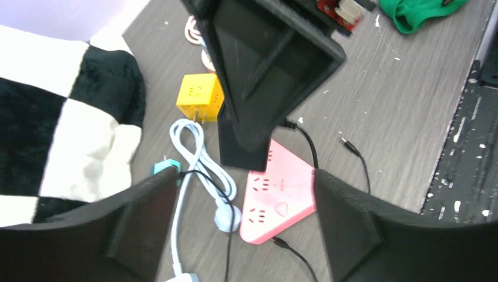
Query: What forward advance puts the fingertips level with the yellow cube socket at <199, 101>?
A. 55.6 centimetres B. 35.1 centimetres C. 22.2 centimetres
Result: C
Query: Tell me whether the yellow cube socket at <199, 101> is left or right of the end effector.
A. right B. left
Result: B
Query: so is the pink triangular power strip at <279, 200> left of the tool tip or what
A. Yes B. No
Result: B
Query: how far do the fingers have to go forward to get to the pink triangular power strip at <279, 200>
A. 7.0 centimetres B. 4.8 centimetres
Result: A
